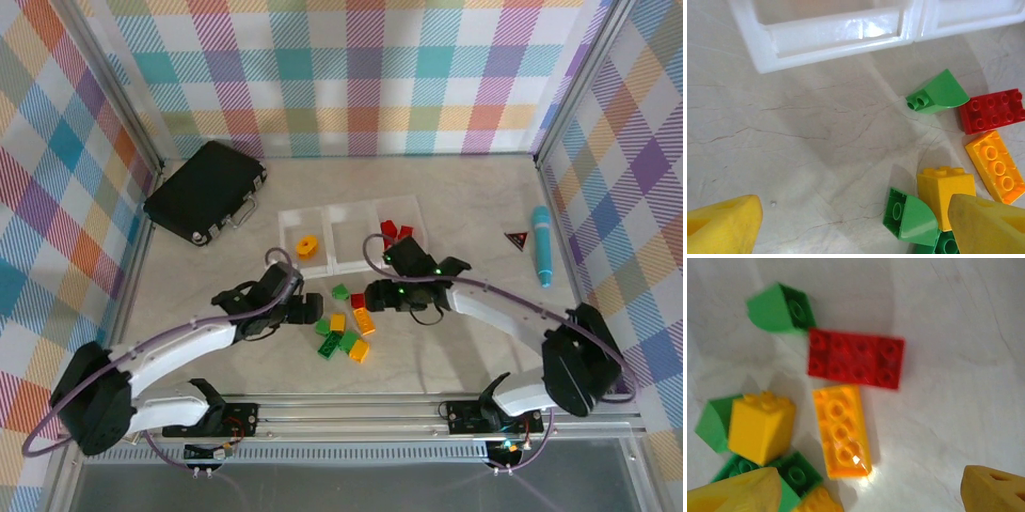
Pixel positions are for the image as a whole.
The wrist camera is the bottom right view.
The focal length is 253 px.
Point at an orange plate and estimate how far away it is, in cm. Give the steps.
Position in the image: (840, 430)
Edge pixels: (835, 386), (851, 477)
Apparent size = sqrt((851 - 835)^2 + (477 - 386)^2) = 92 px
Actual size: about 6.4 cm
Distance from the camera = focal length * actual size / apparent size = 253 * 6.4 / 92 = 17.6 cm
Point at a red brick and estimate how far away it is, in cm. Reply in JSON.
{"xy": [856, 357], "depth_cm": 15.4}
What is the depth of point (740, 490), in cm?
7.2
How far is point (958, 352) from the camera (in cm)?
15.4
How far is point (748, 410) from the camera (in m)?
0.174
